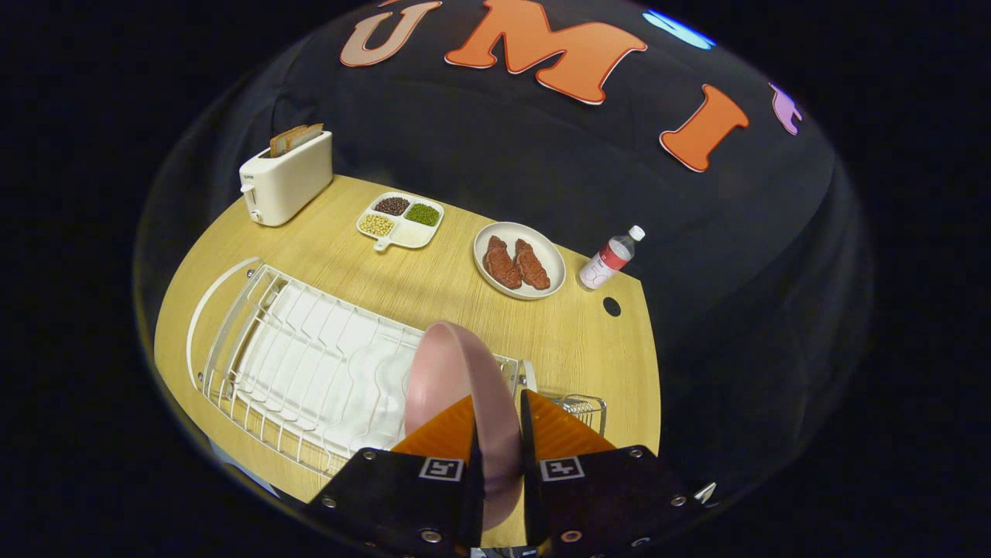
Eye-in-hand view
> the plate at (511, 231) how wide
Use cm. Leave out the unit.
19.9
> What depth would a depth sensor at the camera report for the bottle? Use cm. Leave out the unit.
45.2
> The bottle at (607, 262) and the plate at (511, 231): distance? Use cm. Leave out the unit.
21.7
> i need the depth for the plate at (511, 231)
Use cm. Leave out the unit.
53.9
